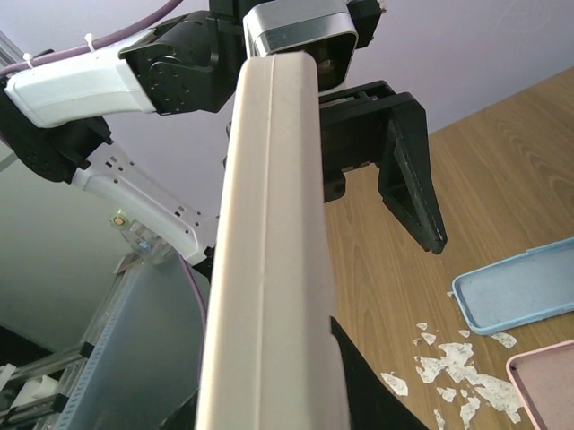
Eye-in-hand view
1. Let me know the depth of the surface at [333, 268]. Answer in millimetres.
555 millimetres
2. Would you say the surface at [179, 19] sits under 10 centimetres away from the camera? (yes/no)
no
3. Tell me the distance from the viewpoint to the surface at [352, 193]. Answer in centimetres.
66.1 centimetres
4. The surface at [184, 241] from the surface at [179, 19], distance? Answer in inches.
11.0 inches
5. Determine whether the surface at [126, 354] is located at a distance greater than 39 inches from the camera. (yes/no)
no
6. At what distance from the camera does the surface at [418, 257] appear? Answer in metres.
0.479 metres
